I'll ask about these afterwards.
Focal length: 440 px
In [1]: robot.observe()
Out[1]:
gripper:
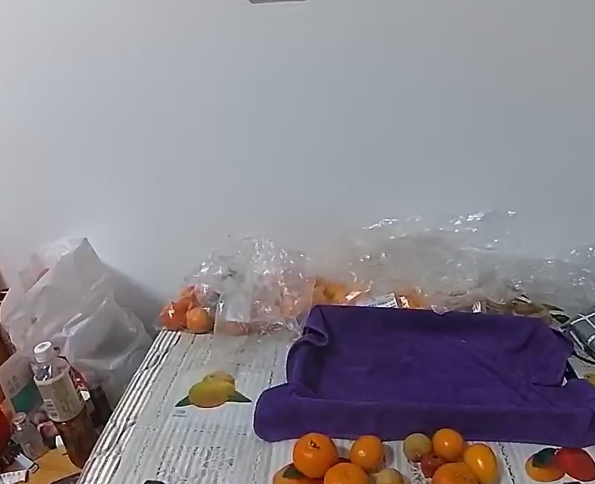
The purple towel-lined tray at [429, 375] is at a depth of 19.3 in.
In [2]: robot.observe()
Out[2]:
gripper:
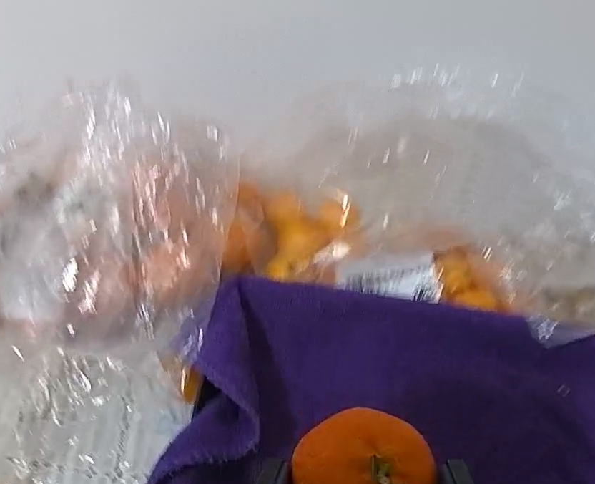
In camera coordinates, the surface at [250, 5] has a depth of 9.9 in.
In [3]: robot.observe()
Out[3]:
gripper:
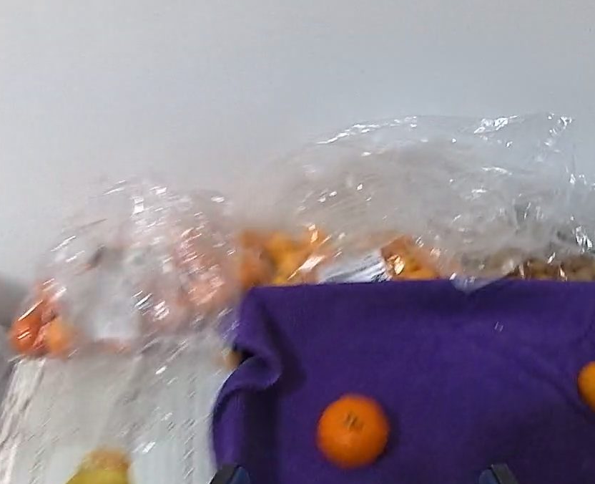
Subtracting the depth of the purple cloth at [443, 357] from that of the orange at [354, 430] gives -3.3 in.
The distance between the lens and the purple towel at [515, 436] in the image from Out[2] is 7.8 in.
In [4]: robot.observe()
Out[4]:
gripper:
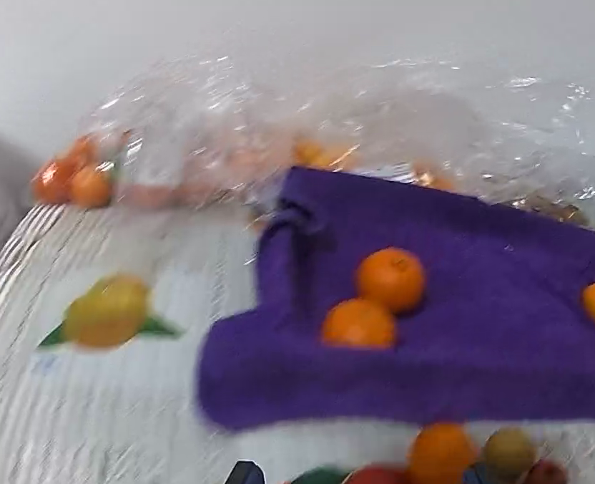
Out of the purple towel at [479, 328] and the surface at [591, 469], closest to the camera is the surface at [591, 469].
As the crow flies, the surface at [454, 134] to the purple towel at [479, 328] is 9.2 in.
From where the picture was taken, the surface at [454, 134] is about 16.8 in away.
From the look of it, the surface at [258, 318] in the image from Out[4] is 8.0 in from the camera.
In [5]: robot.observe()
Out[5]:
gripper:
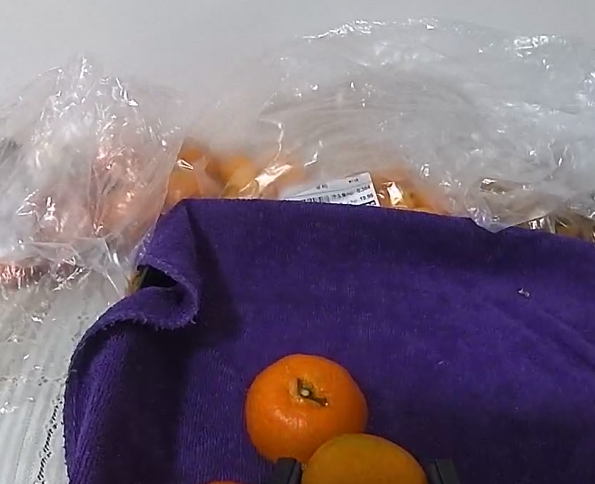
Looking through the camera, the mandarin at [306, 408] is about 5.1 in away.
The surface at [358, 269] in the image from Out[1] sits 24.9 in from the camera.
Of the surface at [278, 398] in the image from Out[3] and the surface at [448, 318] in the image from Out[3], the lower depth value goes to the surface at [278, 398] in the image from Out[3].
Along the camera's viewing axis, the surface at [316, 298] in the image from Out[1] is 24.1 in out.
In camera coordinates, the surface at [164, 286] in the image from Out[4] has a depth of 10.7 in.
